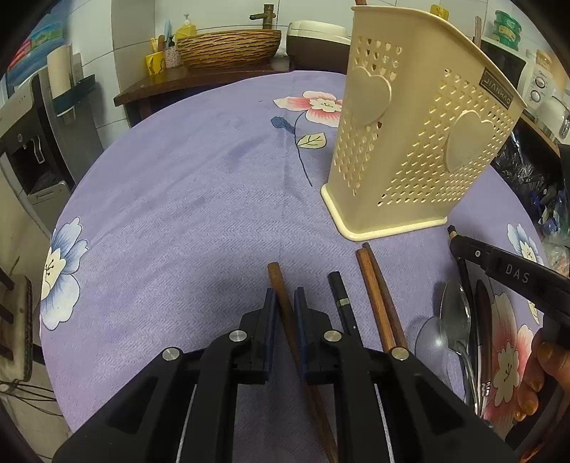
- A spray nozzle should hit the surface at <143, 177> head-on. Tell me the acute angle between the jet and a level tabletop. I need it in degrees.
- 90°
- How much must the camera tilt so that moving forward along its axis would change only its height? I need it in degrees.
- 37°
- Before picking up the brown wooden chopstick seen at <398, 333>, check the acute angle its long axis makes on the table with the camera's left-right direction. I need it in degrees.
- 80°
